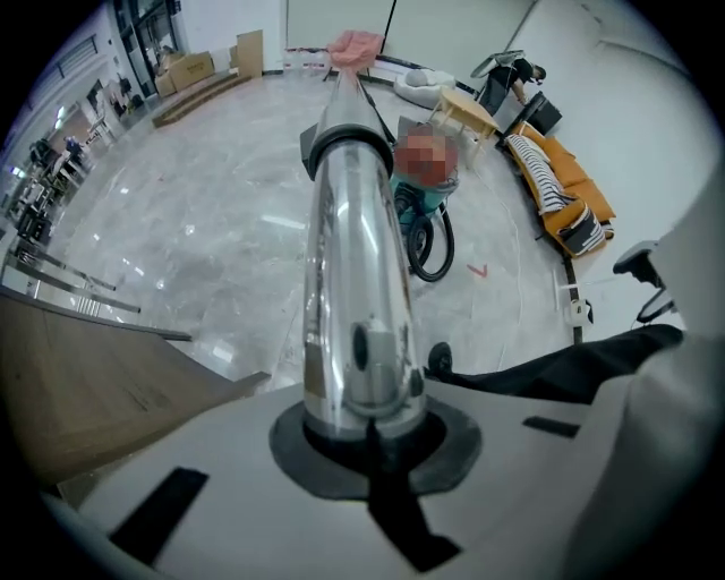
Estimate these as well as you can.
Estimate depth: point x=293, y=222.

76.8 cm

Give the depth of point x=522, y=337 relative to the camera.

81.8 cm

What's farther from the viewpoint: point x=486, y=262 or point x=278, y=286?

Point x=486, y=262

Can you tell how far point x=250, y=176 is from the camera?

81.1 cm

